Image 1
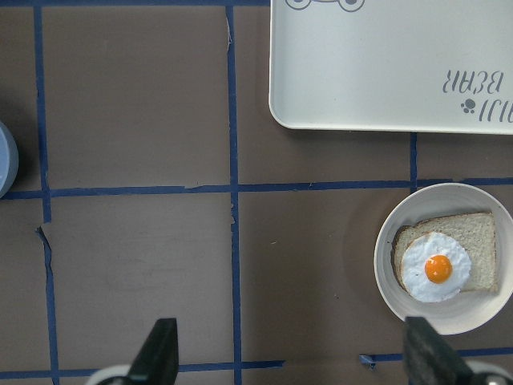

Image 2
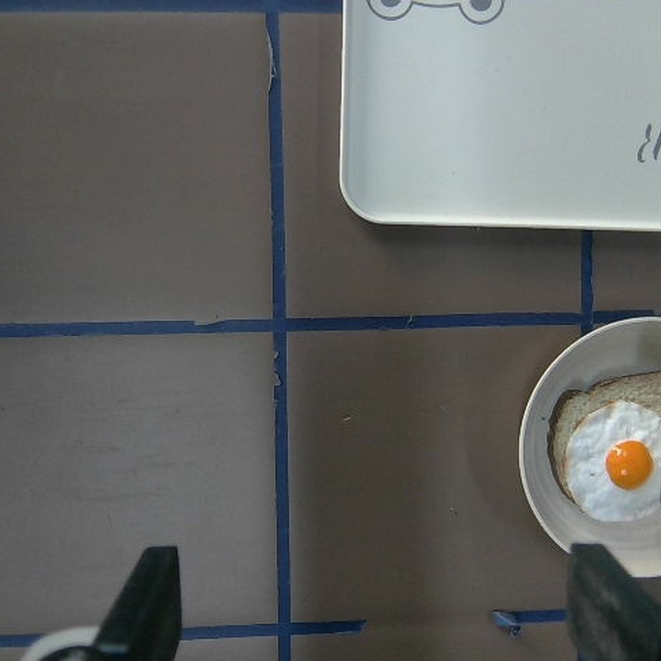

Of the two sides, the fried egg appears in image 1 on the right.
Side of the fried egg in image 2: right.
